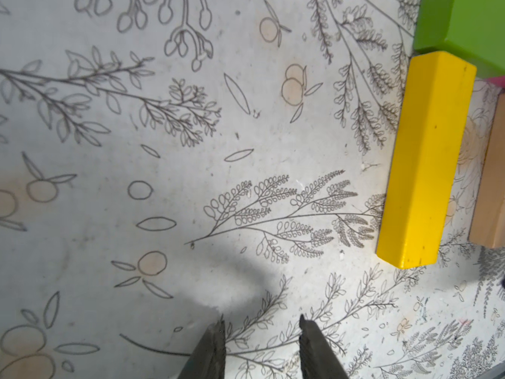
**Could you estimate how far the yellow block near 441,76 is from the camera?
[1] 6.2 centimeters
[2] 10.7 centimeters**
2

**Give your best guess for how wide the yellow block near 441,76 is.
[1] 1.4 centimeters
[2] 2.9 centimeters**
2

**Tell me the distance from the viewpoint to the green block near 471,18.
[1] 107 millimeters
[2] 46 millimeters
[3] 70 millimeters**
1

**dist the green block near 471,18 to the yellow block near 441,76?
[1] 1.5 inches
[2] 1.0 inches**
2

